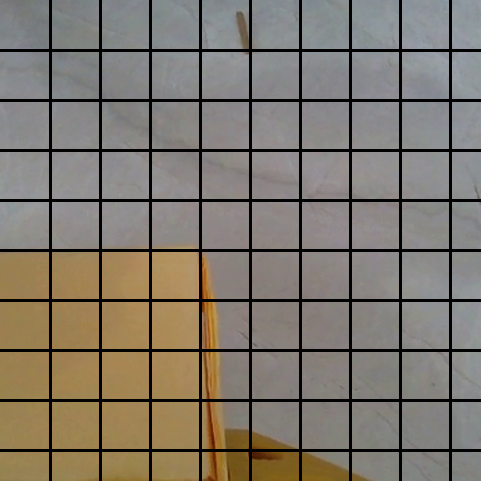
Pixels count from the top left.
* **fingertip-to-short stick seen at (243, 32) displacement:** Right: 2 cm, up: 7 cm and forward: 24 cm.
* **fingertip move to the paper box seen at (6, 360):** Left: 3 cm, up: 3 cm and back: 1 cm.
